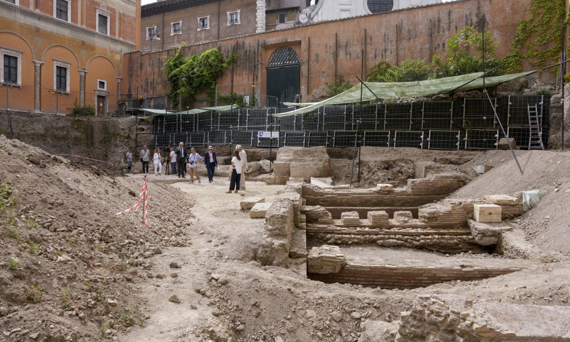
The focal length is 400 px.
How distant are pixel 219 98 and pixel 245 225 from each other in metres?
19.7

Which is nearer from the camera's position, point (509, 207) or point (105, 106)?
point (509, 207)

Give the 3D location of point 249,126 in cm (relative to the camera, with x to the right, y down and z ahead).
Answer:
(-179, -226, 2047)

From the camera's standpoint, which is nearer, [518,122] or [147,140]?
[518,122]

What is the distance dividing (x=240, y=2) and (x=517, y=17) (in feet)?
70.5

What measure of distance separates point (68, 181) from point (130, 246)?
187 cm

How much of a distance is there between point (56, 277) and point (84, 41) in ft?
86.4

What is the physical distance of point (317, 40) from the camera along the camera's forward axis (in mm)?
23420

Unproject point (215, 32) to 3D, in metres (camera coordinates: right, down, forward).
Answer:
(-5.84, -11.60, 33.87)

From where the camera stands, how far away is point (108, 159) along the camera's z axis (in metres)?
22.8

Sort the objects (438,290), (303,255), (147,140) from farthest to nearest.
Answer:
(147,140) > (303,255) > (438,290)

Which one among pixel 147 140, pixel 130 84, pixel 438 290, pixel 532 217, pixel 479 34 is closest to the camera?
pixel 438 290

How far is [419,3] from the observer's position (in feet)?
96.9

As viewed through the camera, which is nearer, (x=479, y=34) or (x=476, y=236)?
(x=476, y=236)

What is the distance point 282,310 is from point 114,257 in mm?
2181

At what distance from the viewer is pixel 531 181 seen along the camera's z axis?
398 inches

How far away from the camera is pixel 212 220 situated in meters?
8.26

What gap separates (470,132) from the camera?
15119 mm

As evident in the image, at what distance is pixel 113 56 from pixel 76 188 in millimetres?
24956

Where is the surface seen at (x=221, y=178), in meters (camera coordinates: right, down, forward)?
(-2.64, 0.32, 17.03)

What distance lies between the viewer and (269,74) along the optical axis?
2548 cm

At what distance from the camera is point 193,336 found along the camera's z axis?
3674 mm

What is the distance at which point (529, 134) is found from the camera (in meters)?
14.2
